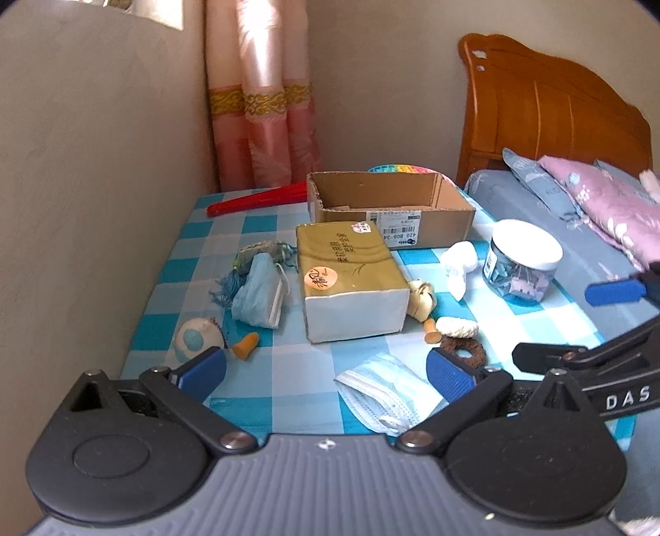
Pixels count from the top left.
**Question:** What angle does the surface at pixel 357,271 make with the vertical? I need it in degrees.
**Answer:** 89 degrees

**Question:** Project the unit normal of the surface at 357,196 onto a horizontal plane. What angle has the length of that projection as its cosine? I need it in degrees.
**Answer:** 6 degrees

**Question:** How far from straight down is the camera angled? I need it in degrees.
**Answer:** 53 degrees

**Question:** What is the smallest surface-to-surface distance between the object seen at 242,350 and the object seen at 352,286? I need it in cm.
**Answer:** 4.7 centimetres

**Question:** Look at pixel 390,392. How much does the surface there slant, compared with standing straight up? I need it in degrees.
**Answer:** 70 degrees

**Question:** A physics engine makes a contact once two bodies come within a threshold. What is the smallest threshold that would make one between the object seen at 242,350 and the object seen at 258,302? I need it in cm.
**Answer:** 1.2 centimetres

